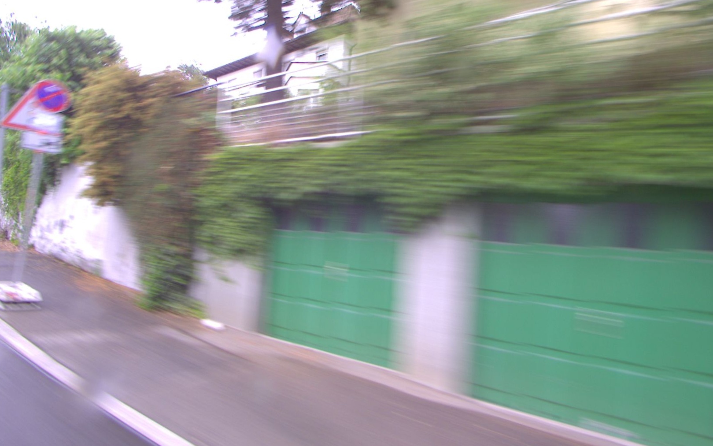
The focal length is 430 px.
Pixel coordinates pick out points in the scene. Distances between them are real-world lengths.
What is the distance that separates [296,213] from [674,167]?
4257 mm

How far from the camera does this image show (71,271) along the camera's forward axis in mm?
9328

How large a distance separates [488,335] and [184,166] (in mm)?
5246

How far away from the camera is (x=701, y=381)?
359 cm

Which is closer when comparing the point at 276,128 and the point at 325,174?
the point at 325,174

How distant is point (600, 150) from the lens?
3898 millimetres

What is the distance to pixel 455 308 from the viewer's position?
4558mm

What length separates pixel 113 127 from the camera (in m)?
7.63

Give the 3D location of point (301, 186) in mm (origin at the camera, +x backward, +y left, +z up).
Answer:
(-5645, 712, 449)

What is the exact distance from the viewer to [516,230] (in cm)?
501

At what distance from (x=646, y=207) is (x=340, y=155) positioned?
3.24 meters

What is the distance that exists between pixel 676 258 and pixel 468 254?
179 centimetres

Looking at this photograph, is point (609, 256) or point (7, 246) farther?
point (7, 246)

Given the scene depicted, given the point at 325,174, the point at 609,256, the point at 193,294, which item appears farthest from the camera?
the point at 193,294

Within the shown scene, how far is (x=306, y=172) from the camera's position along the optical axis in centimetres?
561

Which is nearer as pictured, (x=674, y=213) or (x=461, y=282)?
(x=674, y=213)

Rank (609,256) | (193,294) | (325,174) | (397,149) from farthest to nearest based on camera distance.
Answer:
(193,294) > (325,174) > (397,149) > (609,256)

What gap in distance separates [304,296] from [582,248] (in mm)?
3440

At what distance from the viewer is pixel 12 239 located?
12.5m

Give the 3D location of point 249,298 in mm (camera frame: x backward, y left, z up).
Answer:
(-6168, 1530, -1047)

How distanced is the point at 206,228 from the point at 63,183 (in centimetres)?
617

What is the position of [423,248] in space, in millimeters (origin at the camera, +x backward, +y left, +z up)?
(-4802, -741, -273)

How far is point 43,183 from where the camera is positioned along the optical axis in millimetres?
10988
